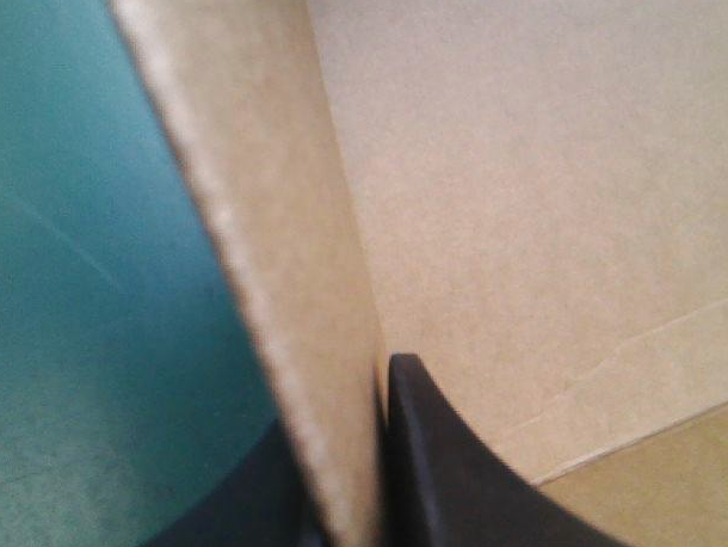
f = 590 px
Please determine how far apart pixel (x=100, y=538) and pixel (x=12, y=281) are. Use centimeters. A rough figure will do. 10 cm
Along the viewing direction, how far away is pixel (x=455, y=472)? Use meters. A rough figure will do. 0.08 m
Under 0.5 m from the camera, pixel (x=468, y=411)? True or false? true
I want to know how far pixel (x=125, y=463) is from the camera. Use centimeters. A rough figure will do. 22 cm
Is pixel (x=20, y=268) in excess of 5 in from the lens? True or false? true
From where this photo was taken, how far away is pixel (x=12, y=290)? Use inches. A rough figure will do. 8 in
